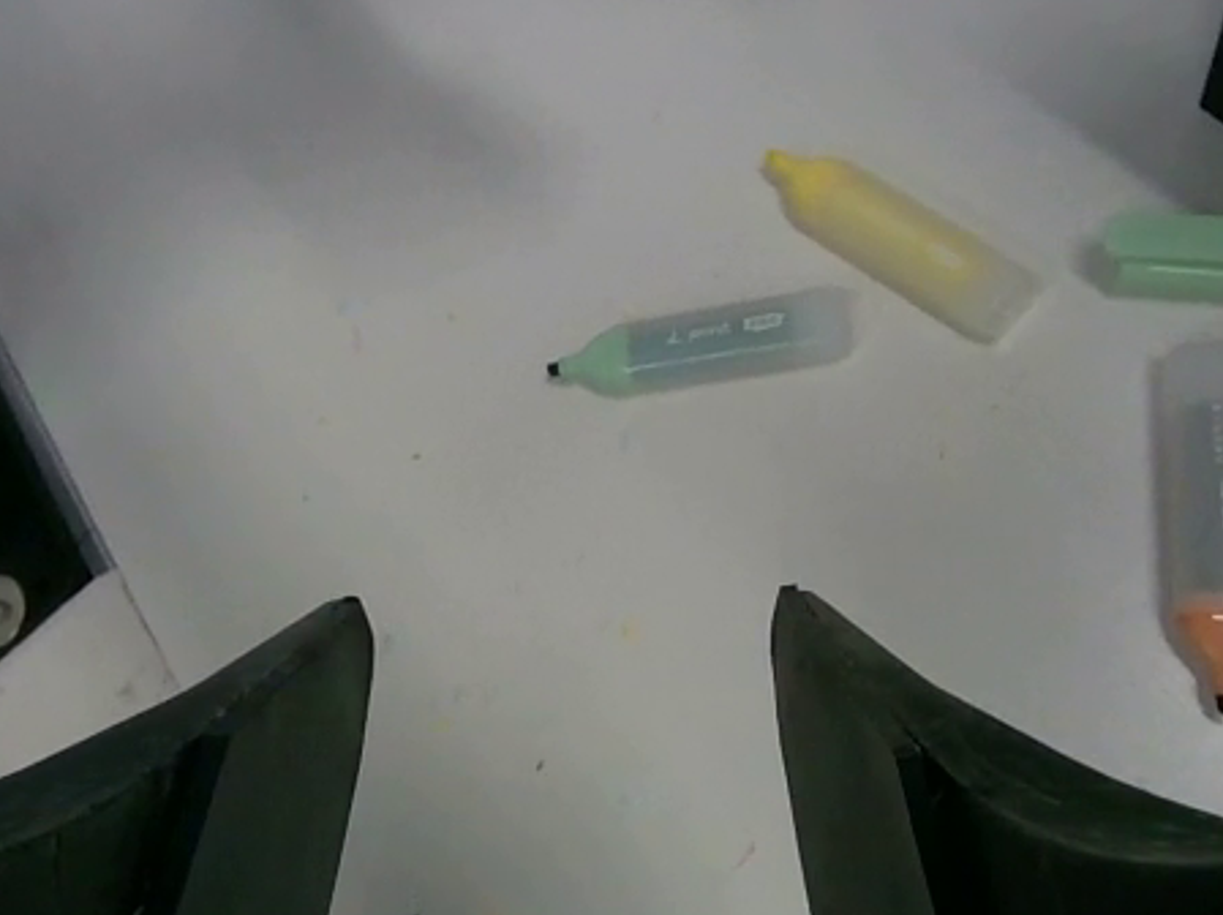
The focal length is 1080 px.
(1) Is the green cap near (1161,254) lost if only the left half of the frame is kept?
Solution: yes
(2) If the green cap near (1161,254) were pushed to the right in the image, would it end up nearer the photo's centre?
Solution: no
